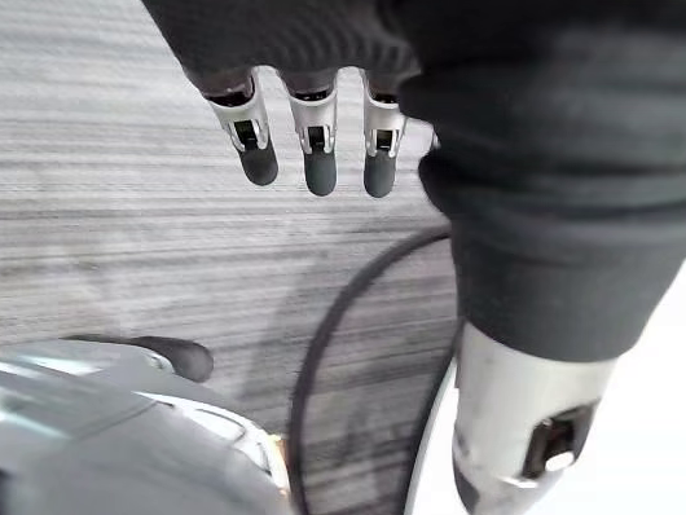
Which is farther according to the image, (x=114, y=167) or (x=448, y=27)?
(x=114, y=167)

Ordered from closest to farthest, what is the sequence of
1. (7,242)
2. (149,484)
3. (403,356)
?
1. (149,484)
2. (7,242)
3. (403,356)

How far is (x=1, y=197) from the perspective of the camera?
0.514 meters

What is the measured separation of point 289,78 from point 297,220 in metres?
0.490

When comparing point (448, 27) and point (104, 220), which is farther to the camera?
point (104, 220)

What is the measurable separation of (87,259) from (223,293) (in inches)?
6.81

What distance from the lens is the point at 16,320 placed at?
0.501 meters

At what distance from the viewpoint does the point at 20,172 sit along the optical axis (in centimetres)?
52.3

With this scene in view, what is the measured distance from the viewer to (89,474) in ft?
0.464

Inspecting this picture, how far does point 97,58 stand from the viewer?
57.0 cm

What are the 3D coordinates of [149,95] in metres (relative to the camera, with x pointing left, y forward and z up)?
(0.271, 0.584, 0.227)

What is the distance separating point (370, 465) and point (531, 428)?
0.642 meters

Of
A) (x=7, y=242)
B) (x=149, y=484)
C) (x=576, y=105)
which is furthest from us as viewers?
(x=7, y=242)

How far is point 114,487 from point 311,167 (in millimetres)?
153

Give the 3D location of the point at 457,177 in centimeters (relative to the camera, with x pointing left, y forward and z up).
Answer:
(-1.8, 6.1, 1.2)

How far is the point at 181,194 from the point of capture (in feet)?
1.890

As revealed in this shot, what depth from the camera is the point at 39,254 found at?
0.516 metres

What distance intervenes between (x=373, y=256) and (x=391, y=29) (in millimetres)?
595

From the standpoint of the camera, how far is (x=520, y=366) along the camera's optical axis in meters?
0.067

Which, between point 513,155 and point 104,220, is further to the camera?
point 104,220

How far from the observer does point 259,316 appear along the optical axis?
0.589 meters

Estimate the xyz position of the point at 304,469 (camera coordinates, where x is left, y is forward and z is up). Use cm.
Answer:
(6.0, 59.4, -33.1)

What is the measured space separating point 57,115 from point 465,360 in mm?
648
